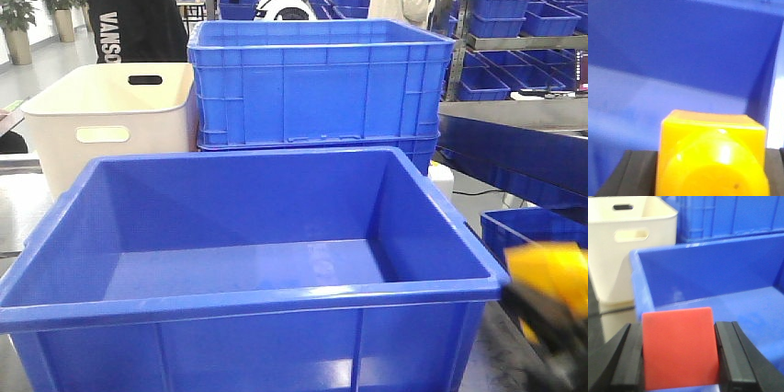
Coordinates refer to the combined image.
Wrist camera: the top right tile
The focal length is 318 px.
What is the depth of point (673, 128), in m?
0.09
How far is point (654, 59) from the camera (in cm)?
58.4
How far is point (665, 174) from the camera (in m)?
0.08
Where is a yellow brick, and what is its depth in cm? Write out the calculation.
Position in the image: (711, 185)
Edge pixels: (655, 181), (768, 184)
Apparent size = sqrt((768 - 655)**2 + (184 - 181)**2) = 113 px
Physical size ~ 3.0 cm
Depth = focal length * physical size / apparent size = 318 * 3.0 / 113 = 8.4 cm
